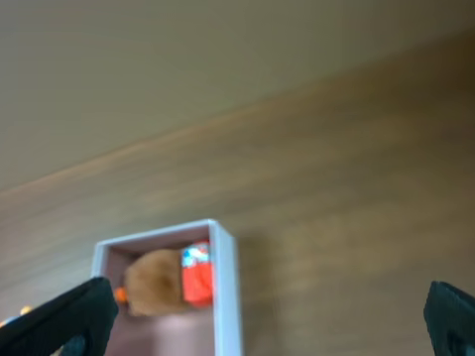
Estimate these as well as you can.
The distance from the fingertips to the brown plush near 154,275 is 408 mm.
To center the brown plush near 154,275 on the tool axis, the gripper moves 164 mm to the left and 245 mm down.
